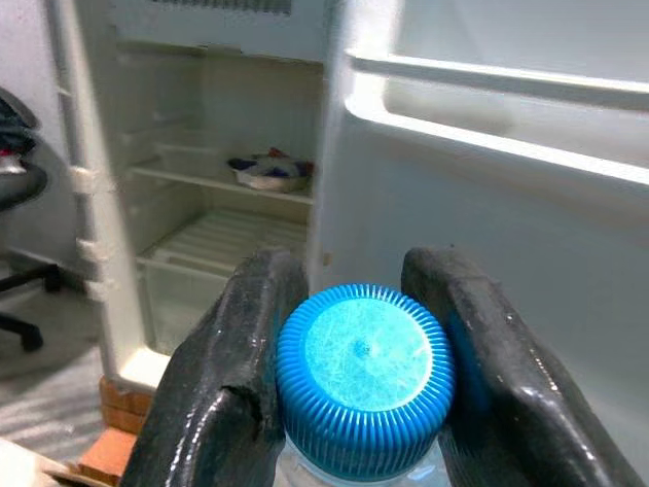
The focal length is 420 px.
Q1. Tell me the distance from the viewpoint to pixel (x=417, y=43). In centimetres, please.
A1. 36.9 cm

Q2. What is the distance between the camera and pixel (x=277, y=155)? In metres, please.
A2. 0.784 m

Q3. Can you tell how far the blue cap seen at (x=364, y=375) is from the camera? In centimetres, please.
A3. 6.7 cm

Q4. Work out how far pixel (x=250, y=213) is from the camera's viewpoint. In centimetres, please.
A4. 97.8 cm

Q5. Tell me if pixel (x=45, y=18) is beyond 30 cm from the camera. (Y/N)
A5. Y

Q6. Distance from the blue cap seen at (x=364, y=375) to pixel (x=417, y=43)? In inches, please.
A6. 14.6 in

